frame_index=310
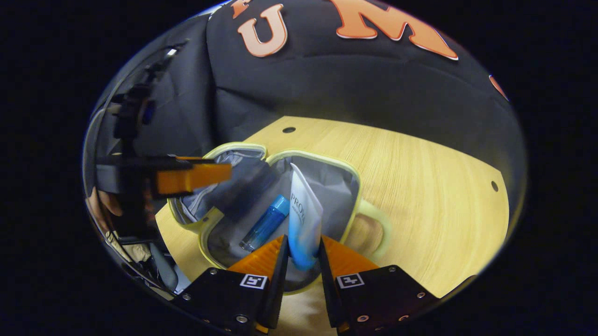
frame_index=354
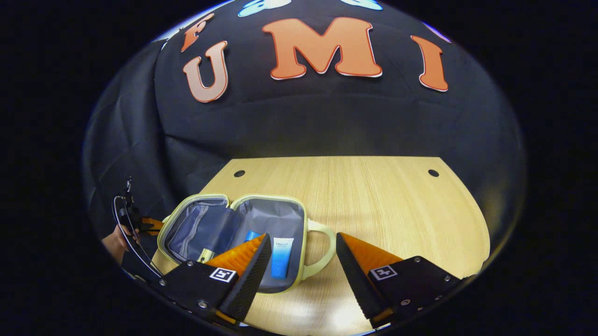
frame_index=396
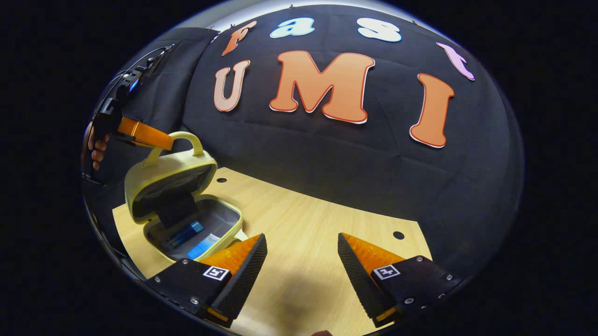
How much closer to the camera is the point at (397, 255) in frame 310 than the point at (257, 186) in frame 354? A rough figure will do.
355 mm

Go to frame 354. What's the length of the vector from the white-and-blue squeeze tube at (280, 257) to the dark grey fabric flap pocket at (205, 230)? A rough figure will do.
218 mm

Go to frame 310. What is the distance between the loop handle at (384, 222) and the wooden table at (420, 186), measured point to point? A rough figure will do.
192 mm

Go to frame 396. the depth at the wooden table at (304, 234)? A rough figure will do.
437 mm

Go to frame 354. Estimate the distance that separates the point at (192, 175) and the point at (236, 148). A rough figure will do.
409 mm

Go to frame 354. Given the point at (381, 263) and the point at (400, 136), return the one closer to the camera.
the point at (381, 263)

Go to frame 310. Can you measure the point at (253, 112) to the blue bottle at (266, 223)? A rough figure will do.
685 mm

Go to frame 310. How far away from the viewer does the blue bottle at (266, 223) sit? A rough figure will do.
244 mm

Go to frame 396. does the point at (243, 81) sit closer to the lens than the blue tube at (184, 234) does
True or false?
false

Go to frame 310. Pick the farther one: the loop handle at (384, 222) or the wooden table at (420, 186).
the wooden table

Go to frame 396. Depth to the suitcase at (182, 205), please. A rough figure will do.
325 mm

